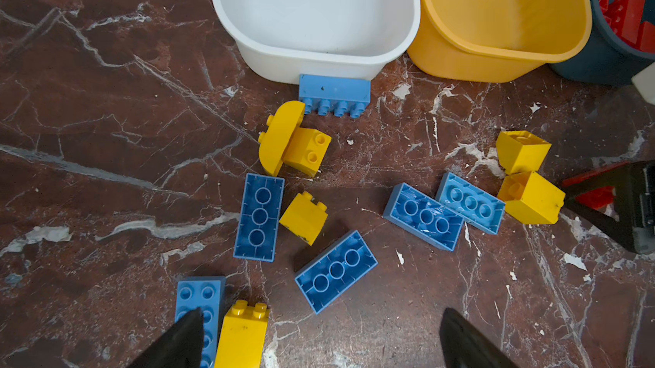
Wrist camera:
To spot the yellow container at x=506, y=15 near the end of an edge-to-edge sweep of the photo, should the sweep begin at the left or right edge?
=> left
Relative to the yellow container at x=506, y=15, is steering to the left a move toward or away from it?
=> away from
